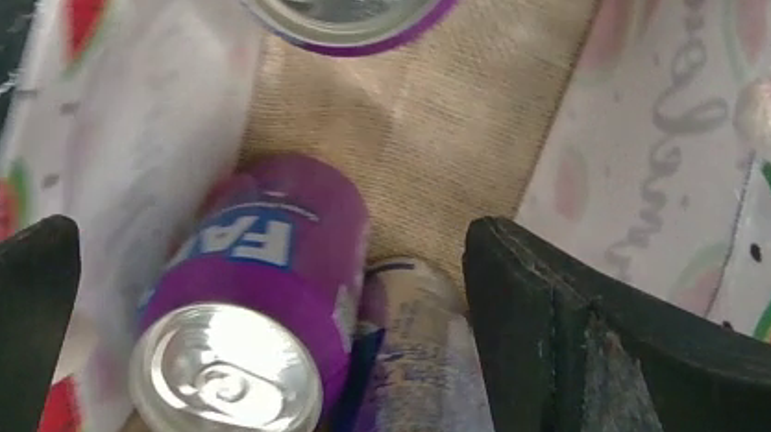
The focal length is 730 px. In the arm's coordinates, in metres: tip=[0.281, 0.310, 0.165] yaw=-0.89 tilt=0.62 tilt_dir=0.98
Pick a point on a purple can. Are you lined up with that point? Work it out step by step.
Purple can: pixel (243, 351)
Spot straight below the gripper: (357, 89)
Gap right in the picture ≈ -0.016 m
Gap up in the picture ≈ -0.050 m
Picture right, in the arm's axes = (cos(yaw), sin(yaw)) = (cos(-0.89), sin(-0.89)) = (0.629, -0.777)
Picture up, in the arm's axes = (-sin(yaw), cos(yaw)) = (0.777, 0.629)
Move = gap right × picture right + gap up × picture up = -0.016 × (0.629, -0.777) + (-0.050) × (0.777, 0.629) = (-0.049, -0.019) m
Goal = tip + move = (0.281, 0.310) + (-0.049, -0.019) = (0.232, 0.291) m
Length of the move = √((-0.049)² + (-0.019)²) = 0.053 m
Lined up (within 0.02 m)? 0.053 ≥ 0.02, so no
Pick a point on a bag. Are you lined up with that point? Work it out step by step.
Bag: pixel (435, 122)
Spot straight below the gripper: (357, 89)
Gap right in the picture ≈ 0.031 m
Gap up in the picture ≈ -0.012 m
Picture right, in the arm's axes = (cos(yaw), sin(yaw)) = (cos(-0.89), sin(-0.89)) = (0.629, -0.777)
Picture up, in the arm's axes = (-sin(yaw), cos(yaw)) = (0.777, 0.629)
Move = gap right × picture right + gap up × picture up = 0.031 × (0.629, -0.777) + (-0.012) × (0.777, 0.629) = (0.010, -0.032) m
Goal = tip + move = (0.281, 0.310) + (0.010, -0.032) = (0.291, 0.278) m
Length of the move = √(0.010² + (-0.032)²) = 0.034 m
Lined up (within 0.02 m)? 0.034 ≥ 0.02, so no
